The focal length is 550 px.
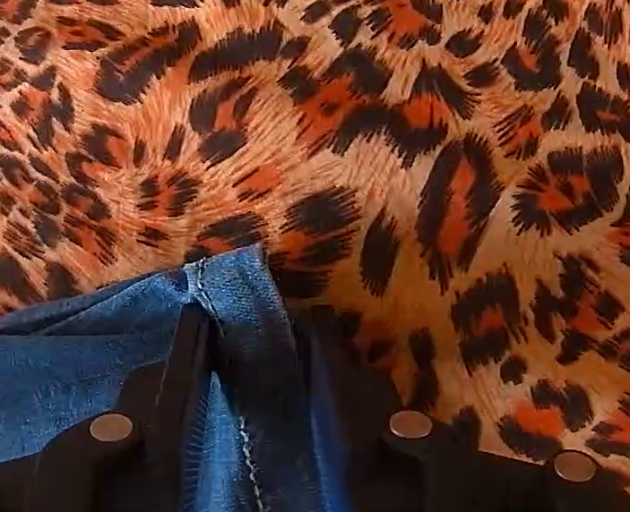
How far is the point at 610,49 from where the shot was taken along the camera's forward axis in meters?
0.130

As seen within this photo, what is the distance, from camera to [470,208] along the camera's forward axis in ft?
0.430

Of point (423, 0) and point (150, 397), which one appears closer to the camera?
point (150, 397)

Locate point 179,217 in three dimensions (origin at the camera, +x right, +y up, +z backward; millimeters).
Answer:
(-35, 10, -140)

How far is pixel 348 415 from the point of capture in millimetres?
86

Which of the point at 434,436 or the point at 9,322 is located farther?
the point at 9,322

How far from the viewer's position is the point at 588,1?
0.131m

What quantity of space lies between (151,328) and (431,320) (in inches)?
2.71

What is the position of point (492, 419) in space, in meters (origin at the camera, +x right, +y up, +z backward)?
(0.044, -0.041, -0.126)

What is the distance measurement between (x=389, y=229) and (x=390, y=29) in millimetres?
54

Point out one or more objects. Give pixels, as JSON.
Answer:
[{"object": "pants", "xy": [235, 459]}]

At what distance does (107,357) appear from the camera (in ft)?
0.439

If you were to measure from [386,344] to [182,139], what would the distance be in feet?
0.245

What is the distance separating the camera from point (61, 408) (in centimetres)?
13.4

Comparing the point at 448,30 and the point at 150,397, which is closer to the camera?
the point at 150,397

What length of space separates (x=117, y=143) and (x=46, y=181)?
1.02 inches

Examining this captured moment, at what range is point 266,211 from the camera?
13.7 cm

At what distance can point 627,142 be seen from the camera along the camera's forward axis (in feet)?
0.418
